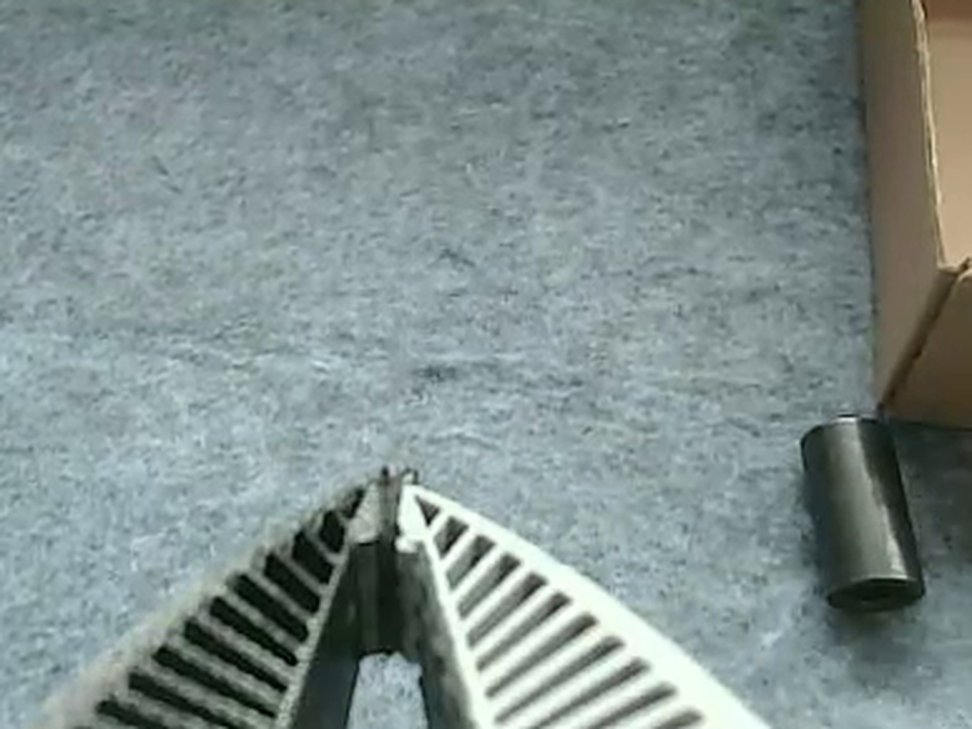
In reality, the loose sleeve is 0.017 m wide.
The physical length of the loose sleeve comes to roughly 0.037 m.
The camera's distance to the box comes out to 0.234 m.
